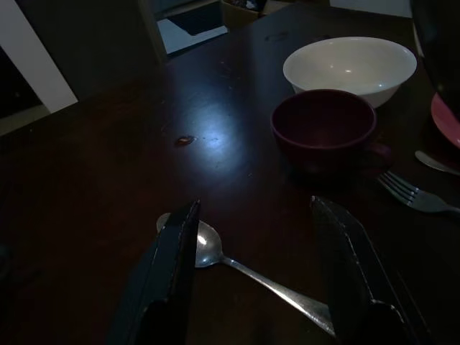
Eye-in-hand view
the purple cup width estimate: 87 mm
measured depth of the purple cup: 323 mm
